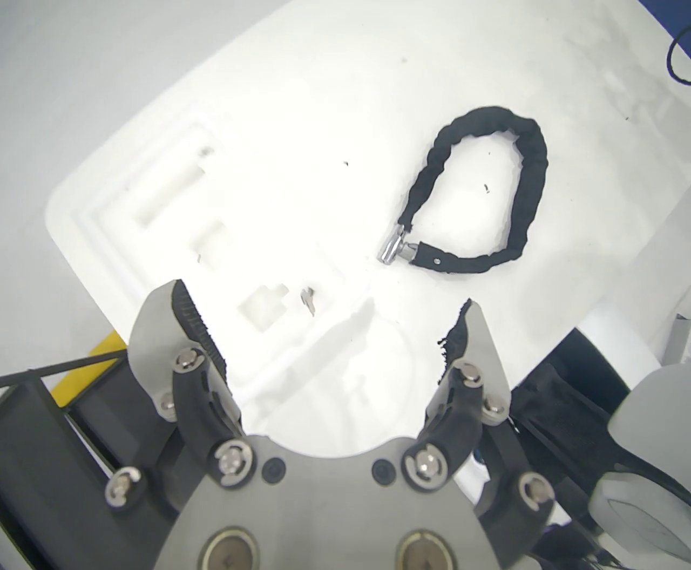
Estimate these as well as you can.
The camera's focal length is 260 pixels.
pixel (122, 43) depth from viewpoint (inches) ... 14.5
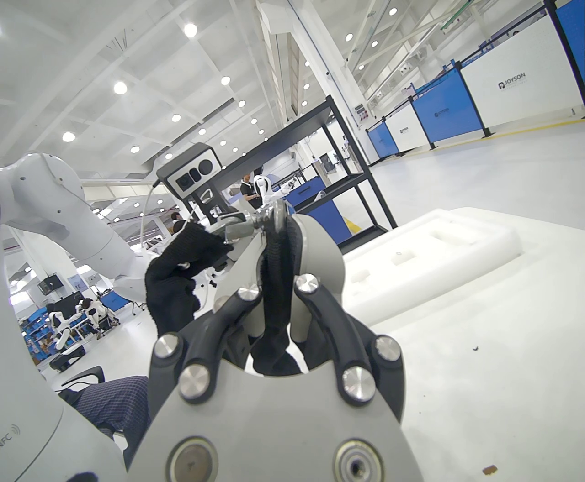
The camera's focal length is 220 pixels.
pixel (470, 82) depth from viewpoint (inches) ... 99.0
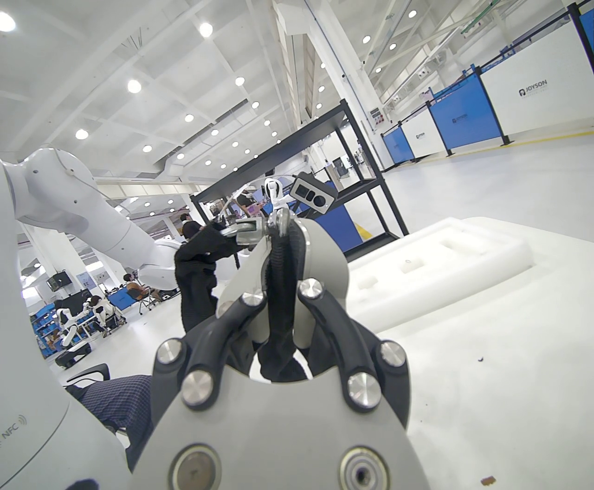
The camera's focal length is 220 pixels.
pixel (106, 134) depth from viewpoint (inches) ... 172.4
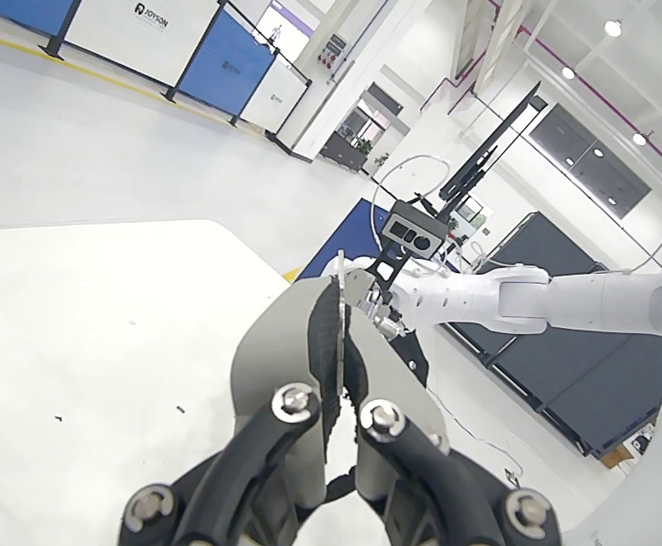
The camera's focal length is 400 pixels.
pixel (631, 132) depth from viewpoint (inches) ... 237.9
